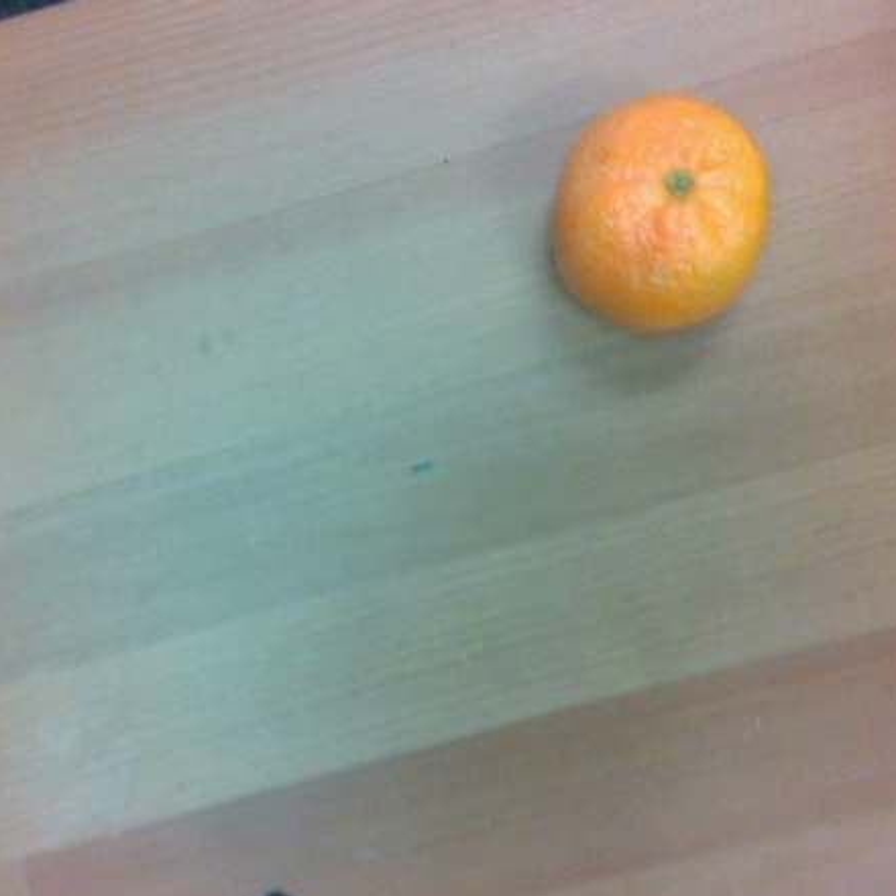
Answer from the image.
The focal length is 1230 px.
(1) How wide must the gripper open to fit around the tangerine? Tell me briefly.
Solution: About 5.0 centimetres, judging by the image.
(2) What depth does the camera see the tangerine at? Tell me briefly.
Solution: 28.6 centimetres, roughly.
